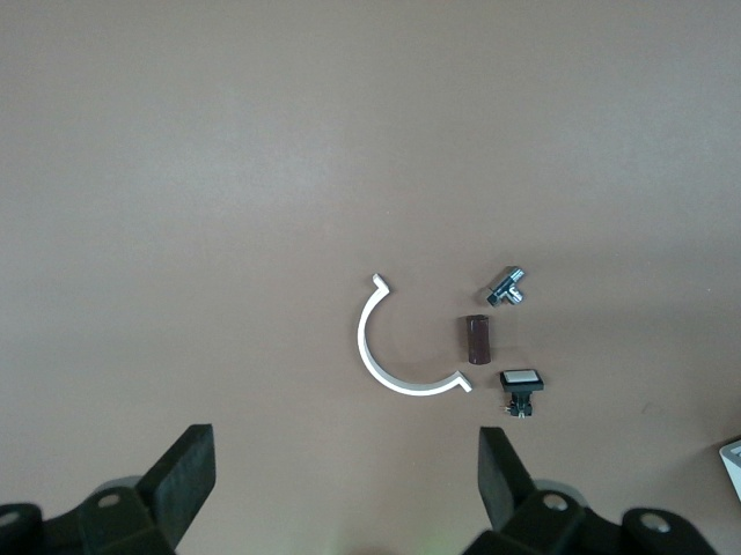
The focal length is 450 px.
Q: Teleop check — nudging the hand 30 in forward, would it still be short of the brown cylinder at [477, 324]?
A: No
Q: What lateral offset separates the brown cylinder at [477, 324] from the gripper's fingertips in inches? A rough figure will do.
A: right by 6
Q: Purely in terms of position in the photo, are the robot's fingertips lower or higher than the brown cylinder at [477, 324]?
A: Lower
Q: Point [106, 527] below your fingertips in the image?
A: Yes
